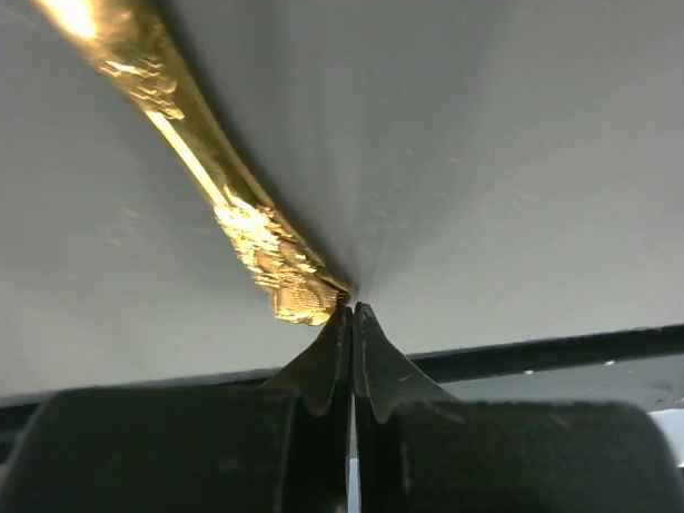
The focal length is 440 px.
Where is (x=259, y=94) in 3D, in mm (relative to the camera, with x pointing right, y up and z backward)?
(-16, 32, -86)

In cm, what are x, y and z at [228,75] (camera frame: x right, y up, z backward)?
(-2.1, 3.4, -8.2)

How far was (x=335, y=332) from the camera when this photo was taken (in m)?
0.111

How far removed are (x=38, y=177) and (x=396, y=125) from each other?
7.9cm

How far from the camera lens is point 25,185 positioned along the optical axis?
0.096 meters

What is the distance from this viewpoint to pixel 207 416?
0.033m

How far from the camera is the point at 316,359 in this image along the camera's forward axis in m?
0.093

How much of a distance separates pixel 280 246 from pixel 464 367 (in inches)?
6.29

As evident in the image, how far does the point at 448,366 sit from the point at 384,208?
0.477 feet

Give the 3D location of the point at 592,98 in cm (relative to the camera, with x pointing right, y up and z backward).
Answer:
(5.8, 3.7, -9.9)

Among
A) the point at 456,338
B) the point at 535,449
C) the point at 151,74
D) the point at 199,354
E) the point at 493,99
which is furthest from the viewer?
the point at 456,338

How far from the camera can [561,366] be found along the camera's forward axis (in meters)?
0.247

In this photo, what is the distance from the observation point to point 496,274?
6.13 inches

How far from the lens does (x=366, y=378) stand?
0.081 meters

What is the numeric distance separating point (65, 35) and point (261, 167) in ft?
0.141

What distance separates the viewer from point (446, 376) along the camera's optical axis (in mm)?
237

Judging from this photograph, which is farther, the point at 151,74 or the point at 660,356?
the point at 660,356

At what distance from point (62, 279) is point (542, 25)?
13.5 centimetres

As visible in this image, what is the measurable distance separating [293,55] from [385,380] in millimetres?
63

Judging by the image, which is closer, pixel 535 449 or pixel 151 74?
pixel 535 449

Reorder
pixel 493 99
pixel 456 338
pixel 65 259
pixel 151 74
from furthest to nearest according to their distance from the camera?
pixel 456 338
pixel 65 259
pixel 493 99
pixel 151 74

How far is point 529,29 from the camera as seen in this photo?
0.272 feet

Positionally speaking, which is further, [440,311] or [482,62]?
[440,311]
